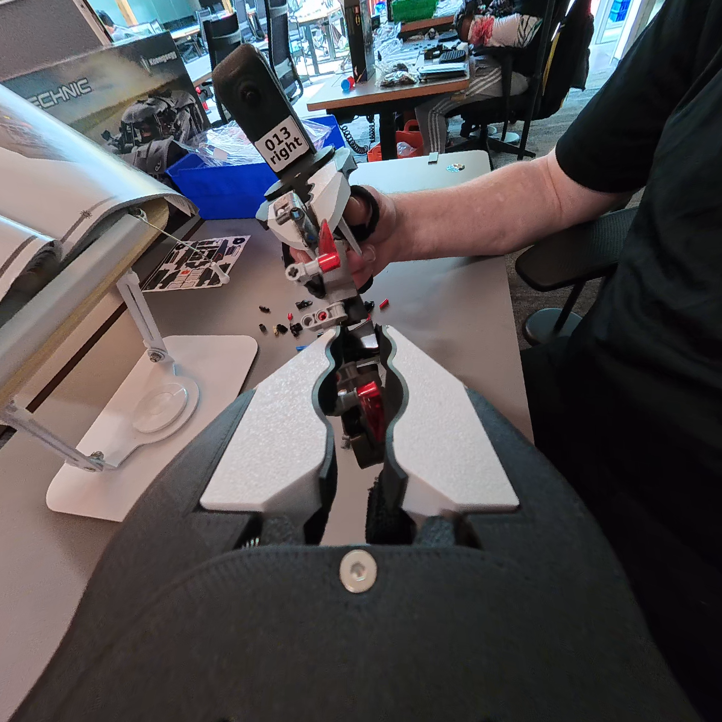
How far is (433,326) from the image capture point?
0.36 m

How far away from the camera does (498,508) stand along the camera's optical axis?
6.2cm

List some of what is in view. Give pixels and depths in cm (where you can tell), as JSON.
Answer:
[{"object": "book stand", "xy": [156, 394], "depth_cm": 35.1}, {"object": "sticker sheet", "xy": [197, 263]}, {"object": "grey beam", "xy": [291, 213], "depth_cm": 15.8}, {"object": "counter", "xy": [441, 312], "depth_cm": 37.4}]

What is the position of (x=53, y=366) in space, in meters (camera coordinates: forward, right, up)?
(0.433, -0.440, -0.008)

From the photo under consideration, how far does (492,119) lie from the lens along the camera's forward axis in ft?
5.83

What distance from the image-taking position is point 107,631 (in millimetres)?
46

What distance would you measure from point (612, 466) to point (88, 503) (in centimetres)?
51.1

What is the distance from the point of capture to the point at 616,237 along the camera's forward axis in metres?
0.38

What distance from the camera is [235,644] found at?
42 millimetres

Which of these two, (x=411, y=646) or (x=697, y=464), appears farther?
(x=697, y=464)

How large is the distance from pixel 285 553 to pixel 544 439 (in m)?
0.38

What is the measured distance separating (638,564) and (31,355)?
1.589 ft

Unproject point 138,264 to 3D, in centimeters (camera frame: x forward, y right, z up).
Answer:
(57.7, -42.4, 18.4)

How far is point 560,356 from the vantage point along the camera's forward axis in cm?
40.9

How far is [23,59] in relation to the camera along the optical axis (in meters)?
0.60

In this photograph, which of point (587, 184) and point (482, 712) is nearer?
point (482, 712)

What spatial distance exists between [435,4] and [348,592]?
3026 millimetres

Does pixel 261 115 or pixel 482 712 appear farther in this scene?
pixel 261 115
